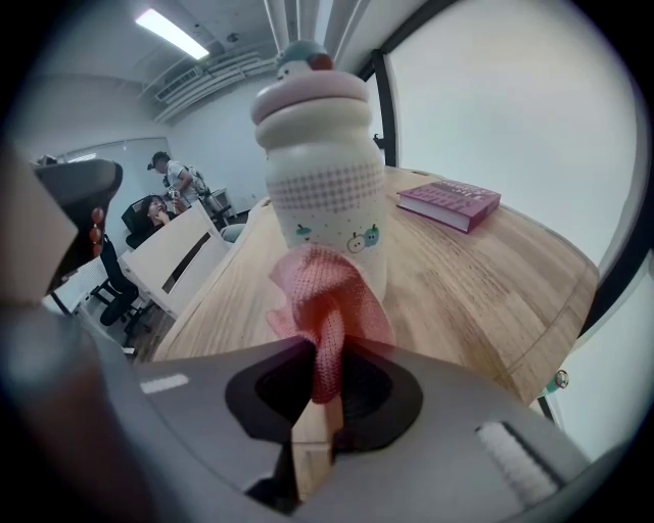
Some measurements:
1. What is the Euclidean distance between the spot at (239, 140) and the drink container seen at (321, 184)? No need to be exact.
About 3717 mm
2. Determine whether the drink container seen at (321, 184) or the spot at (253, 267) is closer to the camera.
The drink container seen at (321, 184)
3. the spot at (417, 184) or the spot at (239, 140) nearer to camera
The spot at (417, 184)
